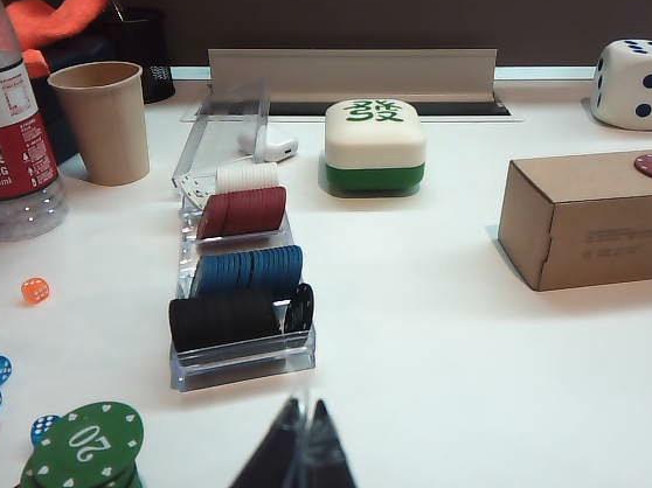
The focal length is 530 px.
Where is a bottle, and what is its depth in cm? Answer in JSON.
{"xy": [16, 185], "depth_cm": 38.3}
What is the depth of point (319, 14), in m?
0.680
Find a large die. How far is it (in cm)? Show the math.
Pixel: (643, 76)
Edge pixels: (635, 129), (647, 40)
Apparent size = sqrt((647 - 635)**2 + (129 - 40)**2) = 90 px
Actual size ~ 10.0 cm
Depth = focal length * actual size / apparent size = 530 * 10.0 / 90 = 58.9 cm
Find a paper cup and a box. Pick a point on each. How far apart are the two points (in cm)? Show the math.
Paper cup: at (101, 97), depth ~ 43.1 cm
Box: at (585, 220), depth ~ 33.0 cm
Difference across the image ~ 36.2 cm
Depth difference = 43.1 - 33.0 = 10.1 cm
Distance = sqrt(difference across the image**2 + depth difference**2) = sqrt(36.2**2 + 10.1**2) = 37.6 cm
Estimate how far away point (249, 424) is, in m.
0.265
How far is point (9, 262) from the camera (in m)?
0.383
